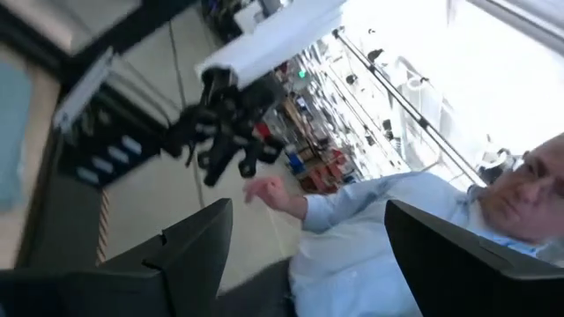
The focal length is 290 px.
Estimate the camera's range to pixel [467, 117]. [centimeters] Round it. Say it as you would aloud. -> Three hundred twenty-two centimetres.
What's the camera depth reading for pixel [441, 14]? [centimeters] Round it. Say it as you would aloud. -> Two hundred eighty-five centimetres.
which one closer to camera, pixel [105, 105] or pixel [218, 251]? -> Pixel [218, 251].
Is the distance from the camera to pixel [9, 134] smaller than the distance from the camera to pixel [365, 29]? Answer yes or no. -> Yes.
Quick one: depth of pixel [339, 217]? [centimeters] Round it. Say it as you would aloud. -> Sixty-four centimetres.
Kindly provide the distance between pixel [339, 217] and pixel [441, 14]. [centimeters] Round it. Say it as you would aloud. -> Three hundred ten centimetres.
